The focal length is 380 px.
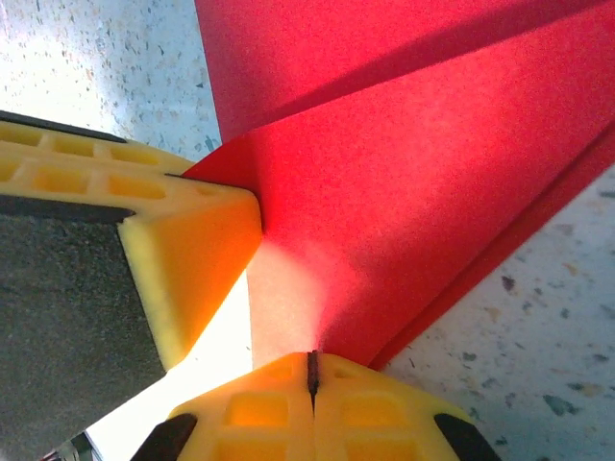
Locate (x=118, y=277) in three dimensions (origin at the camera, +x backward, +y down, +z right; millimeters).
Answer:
(-60, 7, -31)

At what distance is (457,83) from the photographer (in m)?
0.06

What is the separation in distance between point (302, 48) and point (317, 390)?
6.8 cm

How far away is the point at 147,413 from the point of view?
0.639 ft

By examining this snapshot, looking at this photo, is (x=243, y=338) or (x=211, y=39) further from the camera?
(x=243, y=338)

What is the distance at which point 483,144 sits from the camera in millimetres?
57

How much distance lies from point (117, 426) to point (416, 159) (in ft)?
0.86

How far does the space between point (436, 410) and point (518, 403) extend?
0.048 ft

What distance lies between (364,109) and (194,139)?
0.06m

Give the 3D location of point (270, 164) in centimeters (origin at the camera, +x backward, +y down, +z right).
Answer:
(-8.5, -1.6, -0.9)

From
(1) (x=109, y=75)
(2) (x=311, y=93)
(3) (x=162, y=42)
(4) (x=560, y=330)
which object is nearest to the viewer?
(4) (x=560, y=330)

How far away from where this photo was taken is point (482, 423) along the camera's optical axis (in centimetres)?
7.0

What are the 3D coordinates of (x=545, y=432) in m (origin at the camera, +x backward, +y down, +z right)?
(-0.063, 0.033, 0.040)

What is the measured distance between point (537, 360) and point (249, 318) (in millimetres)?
75

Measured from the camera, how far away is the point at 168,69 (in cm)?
11.1

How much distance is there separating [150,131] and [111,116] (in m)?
0.03

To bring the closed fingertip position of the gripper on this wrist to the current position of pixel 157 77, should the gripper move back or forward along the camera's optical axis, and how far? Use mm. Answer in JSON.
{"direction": "forward", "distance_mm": 23}

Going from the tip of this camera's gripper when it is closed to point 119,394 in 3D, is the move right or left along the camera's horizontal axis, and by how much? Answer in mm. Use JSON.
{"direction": "left", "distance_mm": 38}

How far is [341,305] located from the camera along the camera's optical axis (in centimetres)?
8.5

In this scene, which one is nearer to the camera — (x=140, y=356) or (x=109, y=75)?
(x=140, y=356)

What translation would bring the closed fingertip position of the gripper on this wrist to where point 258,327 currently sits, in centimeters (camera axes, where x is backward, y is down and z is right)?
(-1.7, -0.8, -1.6)

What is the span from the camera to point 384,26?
0.06m

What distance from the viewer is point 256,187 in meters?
0.09

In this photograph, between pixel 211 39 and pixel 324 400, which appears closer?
pixel 324 400

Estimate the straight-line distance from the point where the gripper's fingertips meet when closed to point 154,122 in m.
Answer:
0.09

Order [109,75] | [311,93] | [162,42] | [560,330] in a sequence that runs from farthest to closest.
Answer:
[109,75] > [162,42] > [311,93] > [560,330]

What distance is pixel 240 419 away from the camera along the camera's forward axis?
0.231ft
